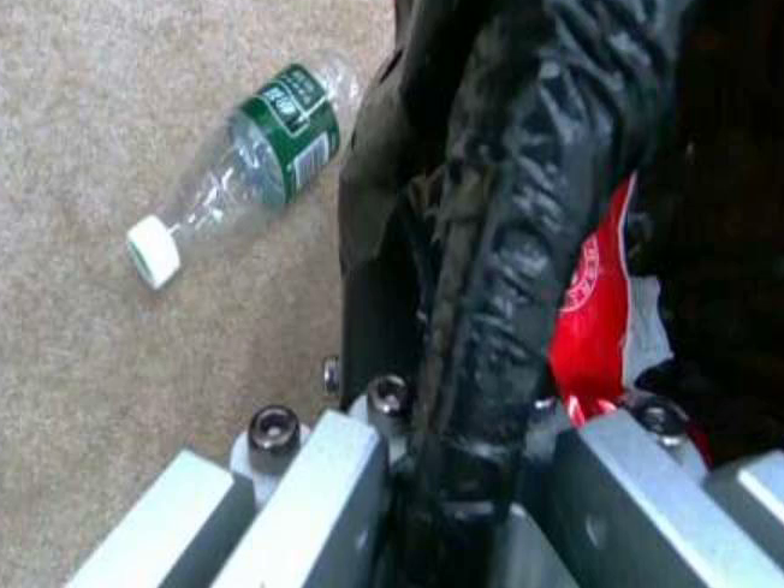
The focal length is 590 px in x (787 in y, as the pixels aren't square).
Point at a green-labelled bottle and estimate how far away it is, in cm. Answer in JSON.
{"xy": [254, 160], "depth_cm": 38.6}
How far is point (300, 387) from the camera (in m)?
0.395
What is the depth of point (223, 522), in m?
0.081
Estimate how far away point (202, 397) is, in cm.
37.3
